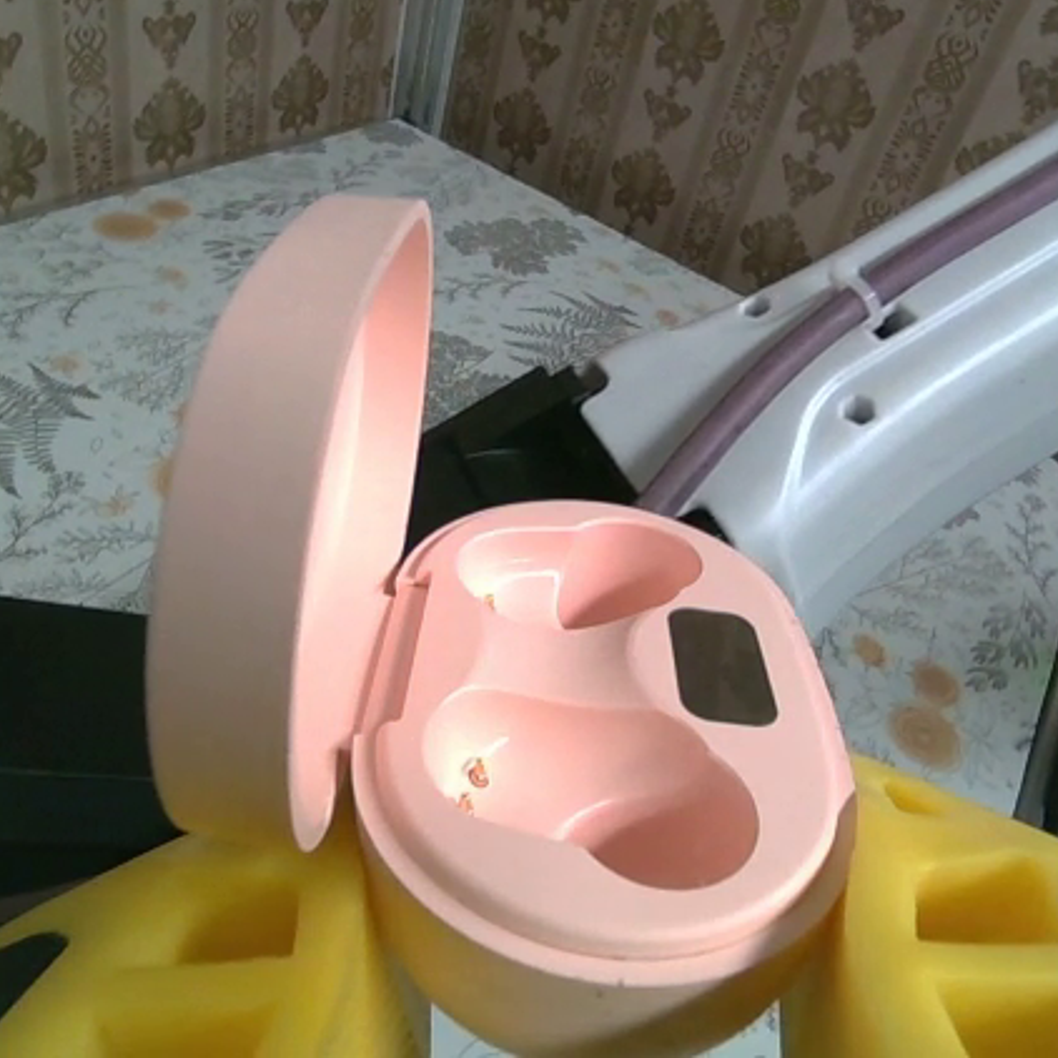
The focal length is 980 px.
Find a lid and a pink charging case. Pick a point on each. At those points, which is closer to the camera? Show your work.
Lid: at (282, 537), depth ≈ 5.1 cm
Pink charging case: at (570, 705), depth ≈ 8.0 cm
Comparison: 5.1 < 8.0
Answer: lid
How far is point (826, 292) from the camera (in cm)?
19.3
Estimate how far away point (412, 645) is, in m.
0.084
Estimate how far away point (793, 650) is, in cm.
9.0
